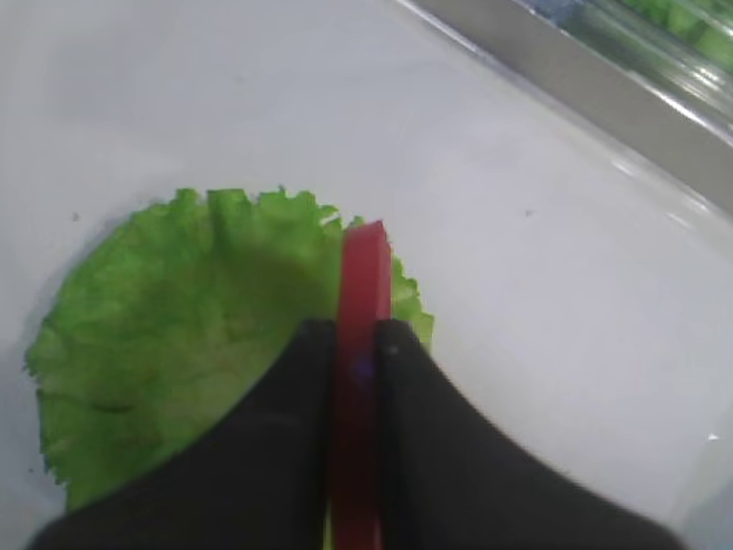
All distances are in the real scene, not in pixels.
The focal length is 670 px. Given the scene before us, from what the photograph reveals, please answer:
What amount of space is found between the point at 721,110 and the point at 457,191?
0.089 metres

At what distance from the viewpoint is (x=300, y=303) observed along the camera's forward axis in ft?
0.668

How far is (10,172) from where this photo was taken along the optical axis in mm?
214

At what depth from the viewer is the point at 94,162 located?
0.218 meters

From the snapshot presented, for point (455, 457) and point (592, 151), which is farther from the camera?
point (592, 151)

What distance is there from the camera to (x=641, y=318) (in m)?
0.240

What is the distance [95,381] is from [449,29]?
6.60 inches

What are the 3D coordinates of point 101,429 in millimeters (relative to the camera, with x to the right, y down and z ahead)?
(-74, 43, 191)

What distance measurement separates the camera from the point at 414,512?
62mm

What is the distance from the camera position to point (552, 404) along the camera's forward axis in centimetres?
23.2

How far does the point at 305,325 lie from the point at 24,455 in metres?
0.138

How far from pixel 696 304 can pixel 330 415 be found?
0.183m

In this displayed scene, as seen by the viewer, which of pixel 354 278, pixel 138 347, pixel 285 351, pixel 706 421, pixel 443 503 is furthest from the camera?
pixel 706 421

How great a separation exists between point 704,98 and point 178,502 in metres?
0.217

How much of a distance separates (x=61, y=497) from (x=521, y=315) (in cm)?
15.7

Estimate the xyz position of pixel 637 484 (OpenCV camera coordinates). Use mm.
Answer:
(91, 70, 233)

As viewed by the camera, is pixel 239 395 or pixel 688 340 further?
pixel 688 340

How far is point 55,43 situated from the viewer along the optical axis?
220mm

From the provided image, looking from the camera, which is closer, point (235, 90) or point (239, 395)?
point (239, 395)

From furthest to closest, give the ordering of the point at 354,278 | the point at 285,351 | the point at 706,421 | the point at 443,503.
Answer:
the point at 706,421
the point at 354,278
the point at 285,351
the point at 443,503

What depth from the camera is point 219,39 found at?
9.00 inches

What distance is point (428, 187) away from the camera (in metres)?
0.234

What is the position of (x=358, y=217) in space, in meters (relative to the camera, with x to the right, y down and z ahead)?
(-0.003, -0.019, 0.223)
